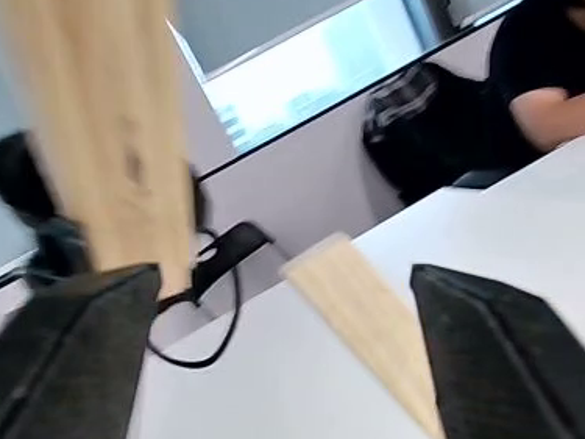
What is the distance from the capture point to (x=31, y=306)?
69 mm

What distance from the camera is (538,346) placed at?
0.062 meters

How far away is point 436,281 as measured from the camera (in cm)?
8.6

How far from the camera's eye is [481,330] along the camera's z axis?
0.069 meters

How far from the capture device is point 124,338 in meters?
0.080
